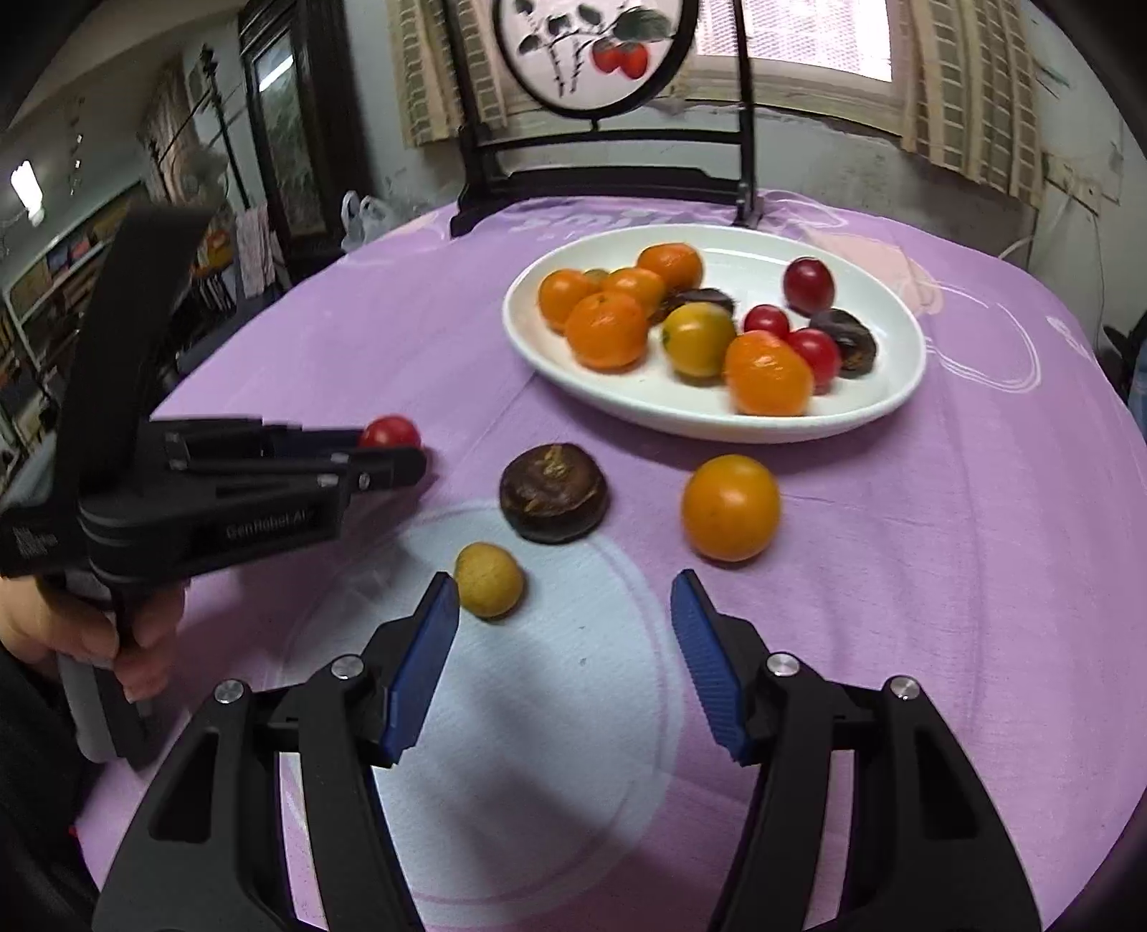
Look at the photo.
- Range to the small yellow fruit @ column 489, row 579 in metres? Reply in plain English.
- Measured from the camera, the small yellow fruit @ column 489, row 579 is 0.143 m away.
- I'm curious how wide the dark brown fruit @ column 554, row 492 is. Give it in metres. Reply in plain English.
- The estimated width of the dark brown fruit @ column 554, row 492 is 0.041 m.
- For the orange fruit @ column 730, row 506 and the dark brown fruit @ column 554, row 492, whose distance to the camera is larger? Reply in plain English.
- Of the orange fruit @ column 730, row 506 and the dark brown fruit @ column 554, row 492, the one with the larger depth is the dark brown fruit.
